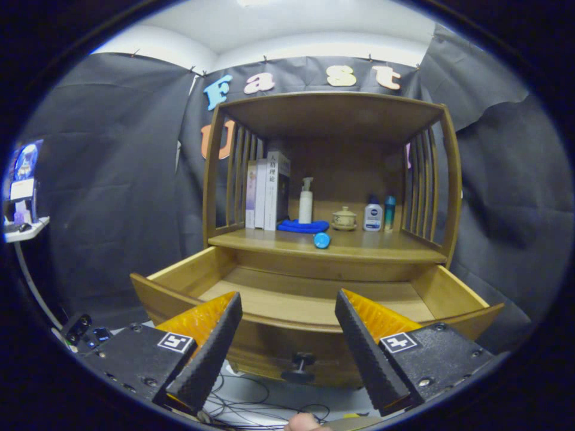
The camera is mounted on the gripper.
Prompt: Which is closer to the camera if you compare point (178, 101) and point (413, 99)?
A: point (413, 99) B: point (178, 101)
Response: A

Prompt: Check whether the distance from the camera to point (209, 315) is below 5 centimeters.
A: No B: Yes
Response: A

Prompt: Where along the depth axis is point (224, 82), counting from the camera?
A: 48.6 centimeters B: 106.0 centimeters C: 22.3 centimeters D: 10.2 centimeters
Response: B

